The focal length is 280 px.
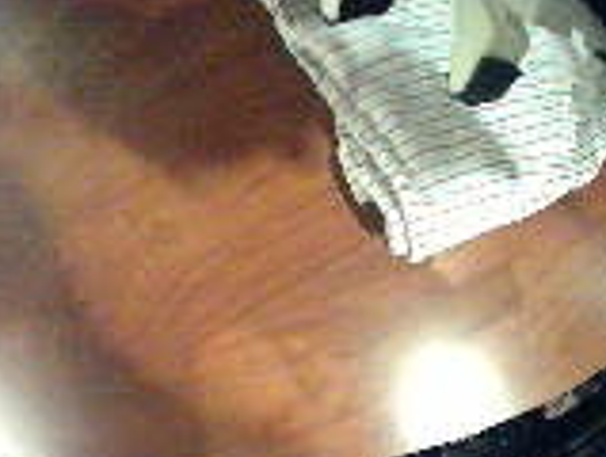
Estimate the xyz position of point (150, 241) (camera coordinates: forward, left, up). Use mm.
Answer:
(155, 87, -3)

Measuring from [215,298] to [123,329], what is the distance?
70mm

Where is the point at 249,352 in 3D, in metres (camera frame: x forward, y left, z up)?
(0.152, 0.029, -0.070)

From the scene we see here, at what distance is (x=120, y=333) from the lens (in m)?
0.15

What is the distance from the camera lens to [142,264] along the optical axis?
15.5cm

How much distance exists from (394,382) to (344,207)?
10.0 centimetres

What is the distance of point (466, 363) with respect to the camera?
0.15 m

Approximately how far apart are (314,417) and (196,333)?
0.298 ft

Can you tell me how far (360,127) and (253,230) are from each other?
0.07 meters

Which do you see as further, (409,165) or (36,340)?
(36,340)

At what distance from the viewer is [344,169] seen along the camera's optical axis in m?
0.14

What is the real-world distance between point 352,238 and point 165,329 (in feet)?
0.40

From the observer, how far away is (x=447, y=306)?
152 mm

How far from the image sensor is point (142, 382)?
0.497 ft

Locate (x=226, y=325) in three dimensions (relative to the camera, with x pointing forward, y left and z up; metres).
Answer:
(0.153, 0.042, -0.054)

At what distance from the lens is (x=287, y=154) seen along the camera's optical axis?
0.16 m

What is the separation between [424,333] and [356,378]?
46mm

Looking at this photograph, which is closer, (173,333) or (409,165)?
(409,165)

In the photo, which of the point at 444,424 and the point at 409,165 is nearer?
the point at 409,165

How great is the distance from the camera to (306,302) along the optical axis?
15.3 centimetres

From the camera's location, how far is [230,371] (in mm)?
152
